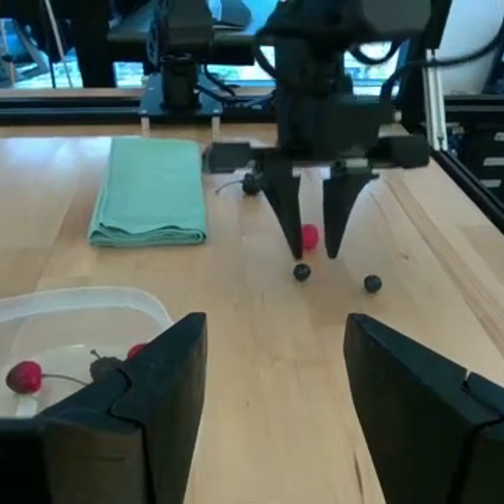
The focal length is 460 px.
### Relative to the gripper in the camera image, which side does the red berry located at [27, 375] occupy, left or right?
left

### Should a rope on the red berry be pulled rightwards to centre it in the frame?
yes

